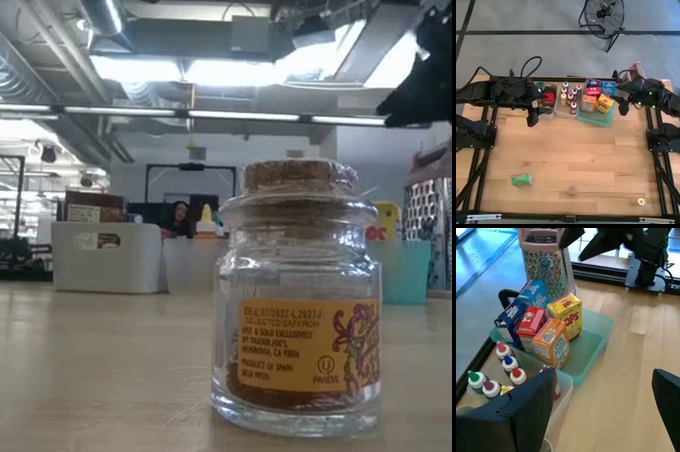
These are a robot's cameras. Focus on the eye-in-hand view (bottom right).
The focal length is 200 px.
Which one is more distant from the lens: the point at (617, 273) or the point at (470, 355)? Answer in a sentence.

Between the point at (470, 355) and the point at (617, 273), the one that lies farther from the camera is the point at (470, 355).

how far away is the metal grater at (544, 262) from the camera in this shot
Answer in a sentence.

From where the picture was taken, the metal grater at (544, 262) is about 52.5 centimetres away.

From the camera's point of view, which is nearer: the point at (542, 385) or the point at (554, 441)? Answer in a sentence.

Comparing the point at (542, 385) and the point at (554, 441), the smaller distance from the camera belongs to the point at (542, 385).

Along the viewing direction, how far away is the point at (505, 285)? Answer in a sentence.

In camera coordinates, the point at (505, 285) has a depth of 214.8 centimetres.

